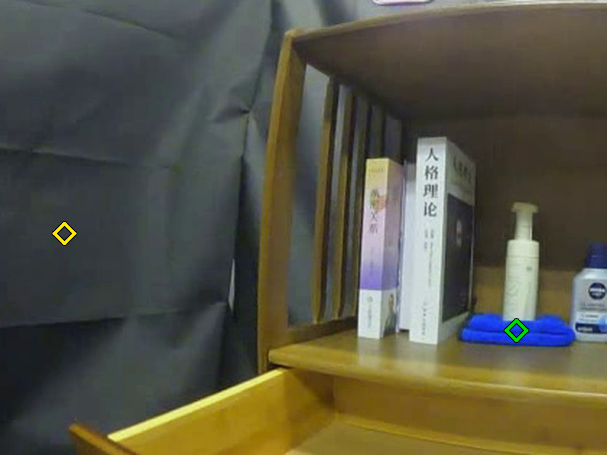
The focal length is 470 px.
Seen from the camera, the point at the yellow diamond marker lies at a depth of 0.832 m.
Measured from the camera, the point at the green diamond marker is 0.484 m away.
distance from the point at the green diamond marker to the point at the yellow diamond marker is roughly 0.797 m
